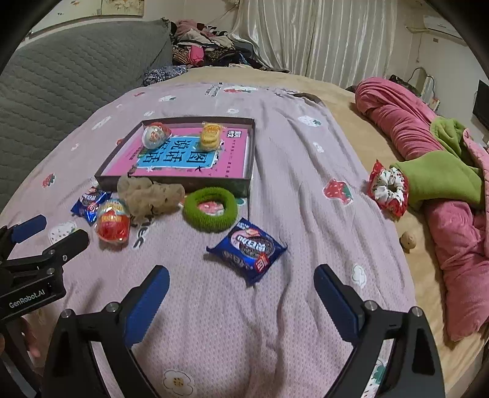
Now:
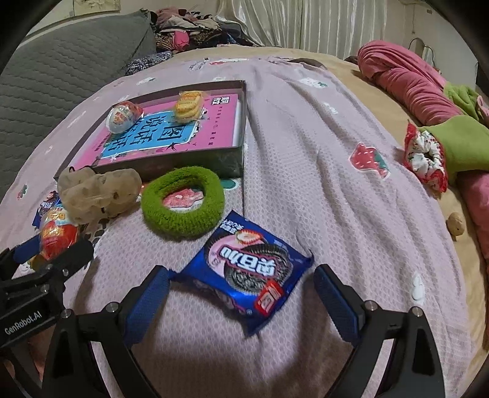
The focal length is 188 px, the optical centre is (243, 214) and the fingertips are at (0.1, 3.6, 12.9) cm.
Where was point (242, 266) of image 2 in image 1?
[248, 245]
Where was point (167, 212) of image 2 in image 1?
[205, 215]
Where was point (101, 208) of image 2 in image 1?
[152, 207]
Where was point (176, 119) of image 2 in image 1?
[201, 146]
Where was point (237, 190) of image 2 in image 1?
[244, 205]
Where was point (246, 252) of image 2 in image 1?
[251, 239]
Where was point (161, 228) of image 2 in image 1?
[200, 223]
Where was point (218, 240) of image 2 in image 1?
[236, 232]
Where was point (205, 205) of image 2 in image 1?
[226, 213]
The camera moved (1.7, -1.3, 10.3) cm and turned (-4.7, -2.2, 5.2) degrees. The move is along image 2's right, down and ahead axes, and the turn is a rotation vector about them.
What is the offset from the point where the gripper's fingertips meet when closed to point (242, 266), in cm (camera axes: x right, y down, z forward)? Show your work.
Match in image 1: (248, 245)
Lens distortion: small
Without the rotation = (248, 245) rotated by (4.7, 2.2, -5.2) degrees = (257, 229)
Disparity in y = 229 − 266 = -37 px
Pixels from centre = 229 − 214 = 15 px
Depth = (focal length × move down − pixels from centre × move ahead) ÷ disparity = (188 × (-1.3) − 15 × 10.3) ÷ (-37) = (-244.4 − 154.5) ÷ (-37) = -398.9 ÷ (-37) = 10.8 cm
Right of the camera = (x − centre x) × depth ÷ focal length = (242 − 243) × 10.8 ÷ 188 = -0.1 cm
Down from the camera = (y − centre y) × depth ÷ focal length = (266 − 214) × 10.8 ÷ 188 = 3.0 cm
Offset = (right, down, depth) − fingertips = (-0.1, 3.0, 10.8) − (0.1, 3.6, 12.9) = (-0.2, -0.6, -2.1) cm
Between the fingers? maybe
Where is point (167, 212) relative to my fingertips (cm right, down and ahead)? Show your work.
Match in image 1: (205, 215)
Lens distortion: small
Without the rotation = (205, 215) rotated by (4.7, 2.2, -5.2) degrees = (212, 203)
Disparity in x = 212 − 167 = 45 px
Pixels from centre = 212 − 243 = -31 px
Depth = (focal length × move right − pixels from centre × move ahead) ÷ disparity = (188 × 1.7 − (-31) × 10.3) ÷ 45 = (319.6 − (-319.3)) ÷ 45 = 638.9 ÷ 45 = 14.2 cm
Right of the camera ≈ -6.0 cm
Down from the camera ≈ -0.1 cm
Offset = (right, down, depth) − fingertips = (-6.0, -0.1, 14.2) − (0.1, 3.6, 12.9) = (-6.1, -3.7, 1.3) cm
Between the fingers? no
